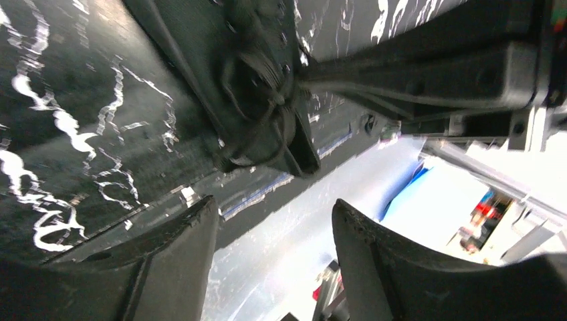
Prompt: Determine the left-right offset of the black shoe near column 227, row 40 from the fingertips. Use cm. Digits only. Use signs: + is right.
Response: -2.6

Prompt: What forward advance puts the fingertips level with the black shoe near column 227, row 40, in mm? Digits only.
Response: 71

